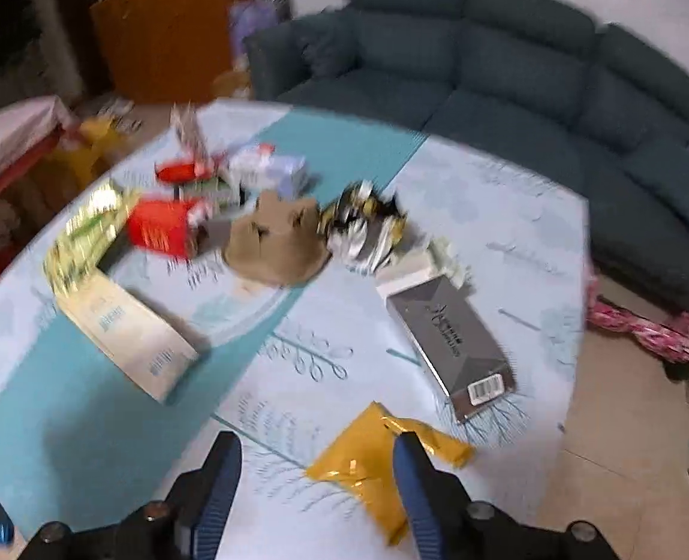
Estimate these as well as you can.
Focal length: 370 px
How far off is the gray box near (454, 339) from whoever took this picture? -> ~25.6 cm
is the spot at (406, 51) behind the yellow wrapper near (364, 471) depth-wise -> Yes
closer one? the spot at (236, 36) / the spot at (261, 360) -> The spot at (261, 360)
